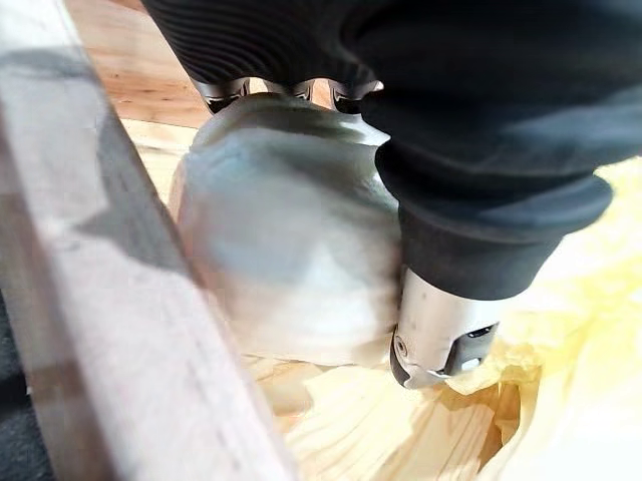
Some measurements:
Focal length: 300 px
The spot at pixel x=259, y=122 from the spot at pixel x=300, y=268, distance, in mm? Digits only.
48

Between the spot at pixel x=19, y=276 and the spot at pixel x=109, y=418, which is at greater depth?
spot at pixel x=19, y=276

Depth of the spot at pixel x=104, y=170 from the viewer, in mm? Digits only.
85

Depth to the spot at pixel x=300, y=268, please. (in mm) Digits only.
87

distance from camera to the spot at pixel x=277, y=313, in mm? Digits only.
90

For the spot at pixel x=259, y=122 and the spot at pixel x=68, y=399, whose distance to the camera is larger?
spot at pixel x=259, y=122

